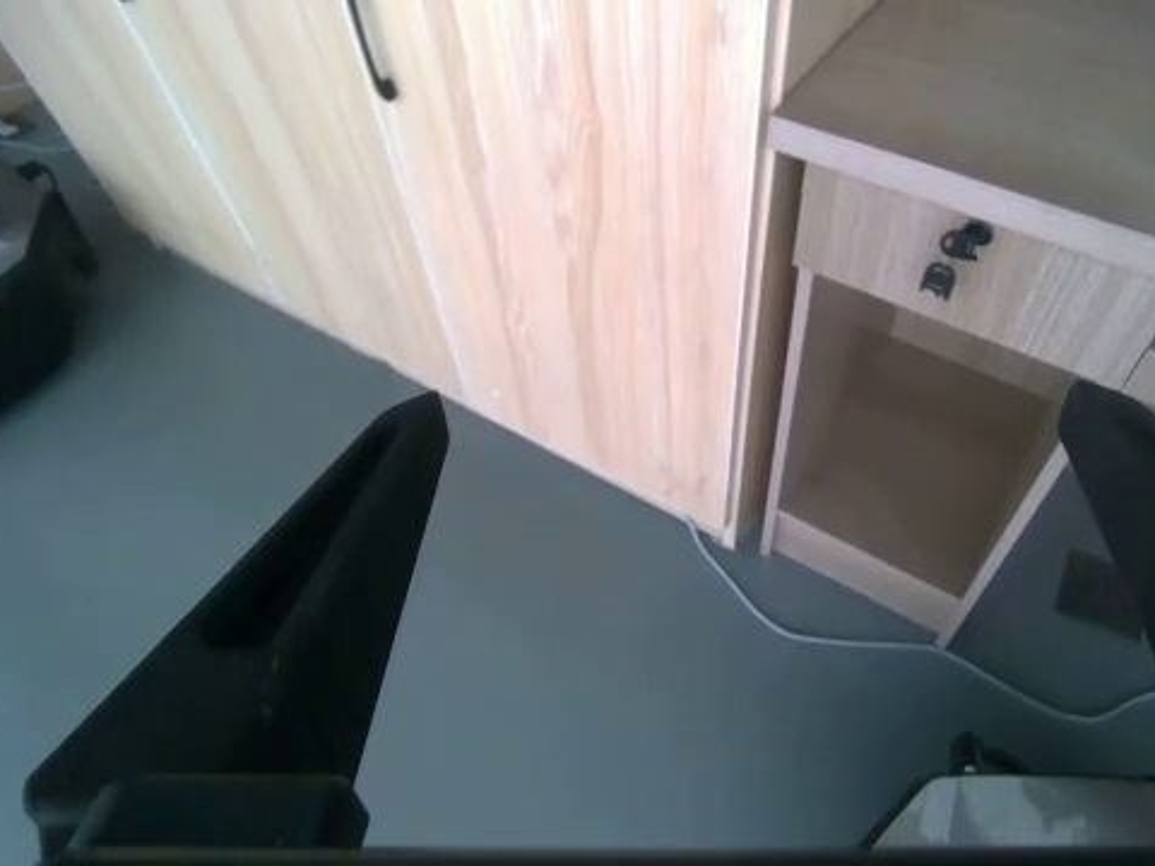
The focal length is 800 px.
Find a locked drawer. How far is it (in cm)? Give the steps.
Location: (1016, 289)
Opposite edges: (802, 218), (1150, 339)
Apparent size = √((1150 - 802)² + (339 - 218)²) = 368 px
Actual size ≈ 28.5 cm
Distance = focal length · actual size / apparent size = 800 · 28.5 / 368 = 62.0 cm
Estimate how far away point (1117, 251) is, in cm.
55.2
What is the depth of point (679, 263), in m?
0.772
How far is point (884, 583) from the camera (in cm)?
105.4
